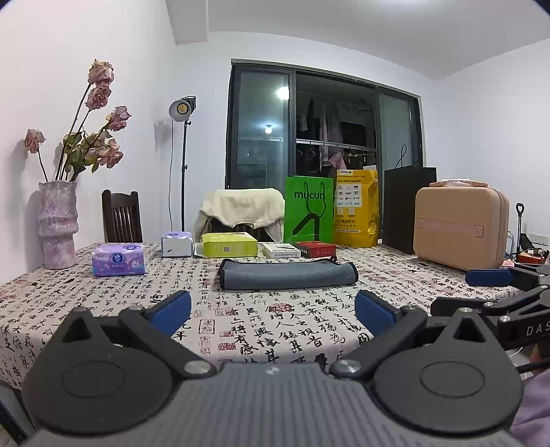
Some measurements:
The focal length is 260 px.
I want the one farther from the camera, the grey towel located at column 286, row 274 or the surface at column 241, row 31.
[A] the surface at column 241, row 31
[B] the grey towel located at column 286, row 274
A

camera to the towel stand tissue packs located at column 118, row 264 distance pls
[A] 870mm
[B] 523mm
B

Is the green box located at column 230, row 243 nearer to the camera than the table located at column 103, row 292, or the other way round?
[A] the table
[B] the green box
A

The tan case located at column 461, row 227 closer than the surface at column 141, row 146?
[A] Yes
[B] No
A

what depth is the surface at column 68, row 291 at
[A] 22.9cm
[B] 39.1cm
B

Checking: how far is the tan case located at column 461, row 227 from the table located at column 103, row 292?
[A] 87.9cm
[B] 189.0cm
A

